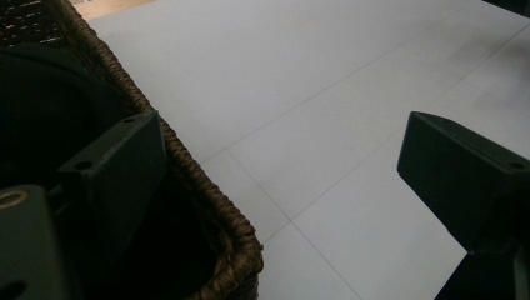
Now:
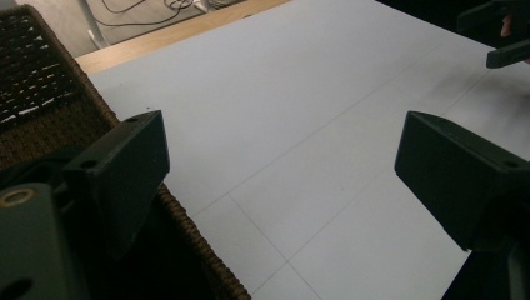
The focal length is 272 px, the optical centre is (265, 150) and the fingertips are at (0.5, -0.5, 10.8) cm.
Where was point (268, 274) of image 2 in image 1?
[270, 232]
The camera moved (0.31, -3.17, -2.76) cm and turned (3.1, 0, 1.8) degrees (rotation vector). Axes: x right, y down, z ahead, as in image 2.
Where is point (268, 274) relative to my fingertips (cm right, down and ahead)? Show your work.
Match in image 1: (270, 232)
Lens distortion: small
Corrected for the turn = (270, 232) rotated by (-3.1, 0, -1.8) degrees = (273, 248)
Shift in y = 248 − 274 = -26 px
Pixels from centre = 248 − 150 = 98 px
Depth = (focal length × move down − pixels from centre × move ahead) / shift = (272 × (-3.17) − 98 × (-2.76)) / (-26) = (-862.24 − (-270.48)) / (-26) = -591.76 / (-26) = 22.8 cm
Right of the camera = (x − centre x) × depth / focal length = (268 − 265) × 22.8 / 272 = 0.3 cm
Down from the camera = (y − centre y) × depth / focal length = (274 − 150) × 22.8 / 272 = 10.4 cm
Offset = (right, down, depth) − fingertips = (0.3, 10.4, 22.8) − (0.5, -0.5, 10.8) = (-0.2, 10.9, 12.0) cm
Would the fingertips close on that exact spot? no
